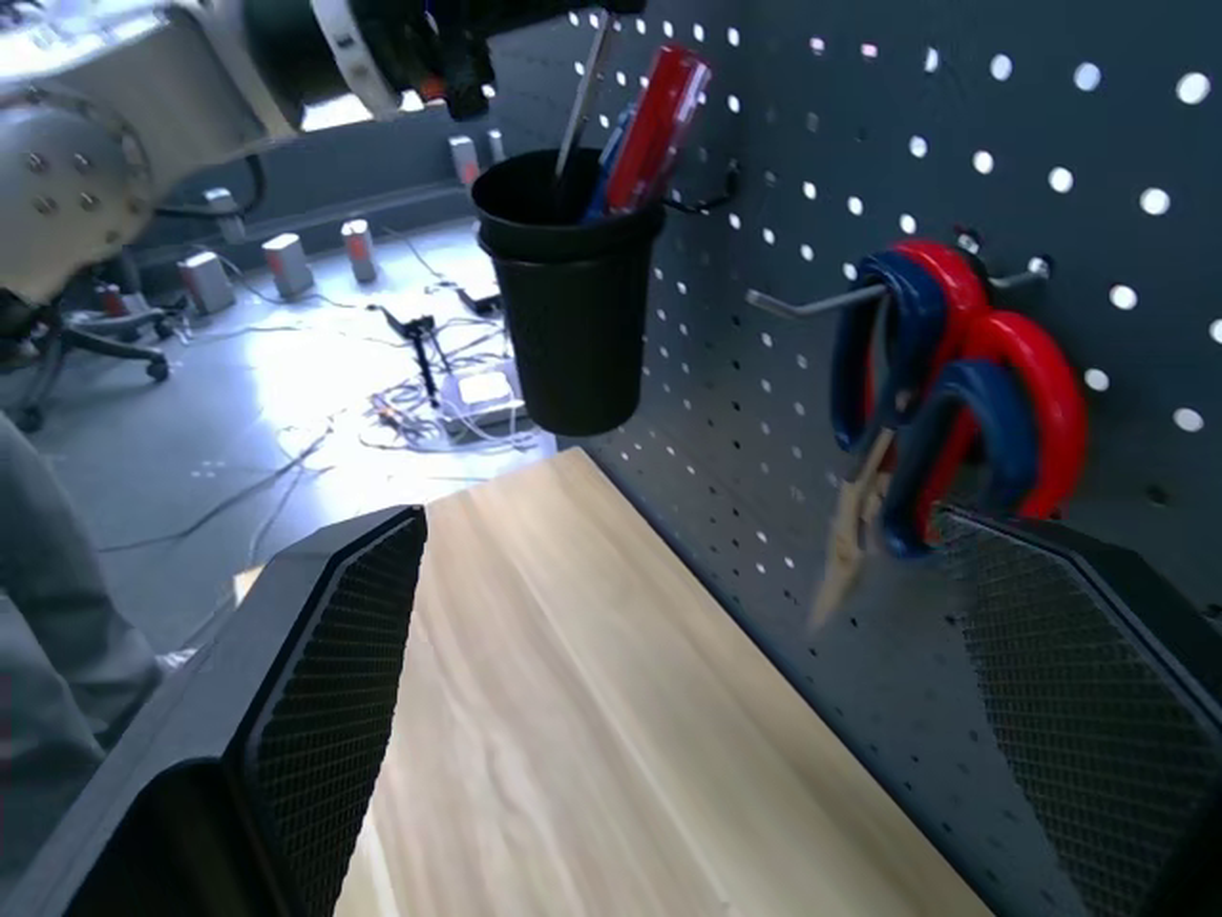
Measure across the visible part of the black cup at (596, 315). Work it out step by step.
True size ≈ 12.5 cm
Edges: (550, 151), (626, 419)
Size in the image = √((626 − 550)² + (419 − 151)²) = 279 px
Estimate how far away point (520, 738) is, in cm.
42.0
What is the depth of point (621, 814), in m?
0.377
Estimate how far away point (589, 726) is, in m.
0.421
